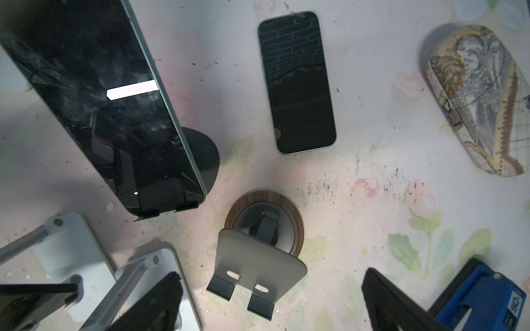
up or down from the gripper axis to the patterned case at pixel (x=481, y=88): Up
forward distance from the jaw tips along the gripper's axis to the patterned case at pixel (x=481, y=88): 143 mm
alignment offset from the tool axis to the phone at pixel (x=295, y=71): Right: 34 mm / up: 88 mm
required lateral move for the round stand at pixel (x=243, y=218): Left
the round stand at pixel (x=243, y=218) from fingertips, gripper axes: Left: 26 mm / down: 49 mm / forward: 104 mm
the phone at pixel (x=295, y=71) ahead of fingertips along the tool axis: 184 mm
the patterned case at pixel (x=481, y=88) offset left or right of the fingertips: Right: 219 mm
